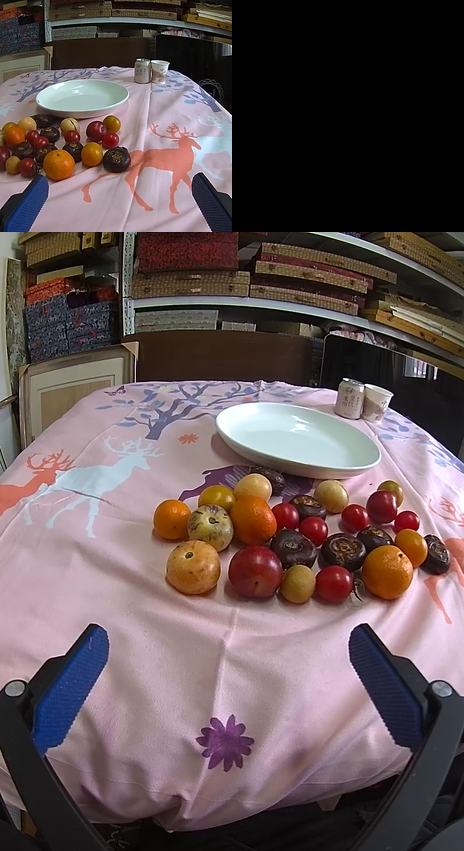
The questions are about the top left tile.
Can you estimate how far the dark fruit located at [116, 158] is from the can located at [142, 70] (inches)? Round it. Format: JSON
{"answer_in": 19}
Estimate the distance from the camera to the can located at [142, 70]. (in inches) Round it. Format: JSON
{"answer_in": 26}
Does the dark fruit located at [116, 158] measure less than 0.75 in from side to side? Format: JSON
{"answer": false}
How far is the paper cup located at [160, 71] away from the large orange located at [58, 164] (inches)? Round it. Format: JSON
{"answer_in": 21}
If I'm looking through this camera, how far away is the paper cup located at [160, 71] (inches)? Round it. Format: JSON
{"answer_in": 25}
